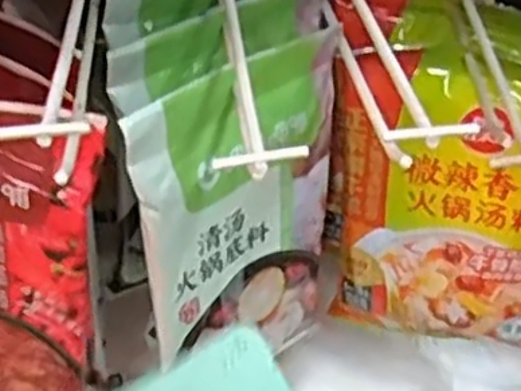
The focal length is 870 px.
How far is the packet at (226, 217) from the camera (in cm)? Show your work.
Endpoints: (333, 27), (162, 364)
Real size ≈ 22.8 cm
Size in the image = √((333 − 162)² + (364 − 27)²) = 378 px
Depth = focal length × real size ÷ size in the image = 870 × 22.8 ÷ 378 = 52.5 cm
